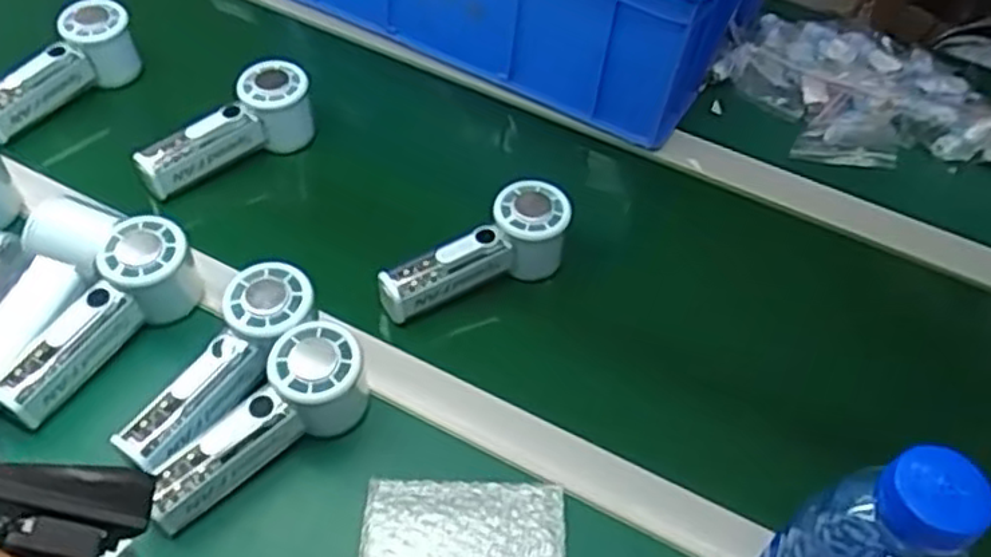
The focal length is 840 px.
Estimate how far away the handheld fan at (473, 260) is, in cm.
64.3
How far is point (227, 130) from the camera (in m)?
0.679
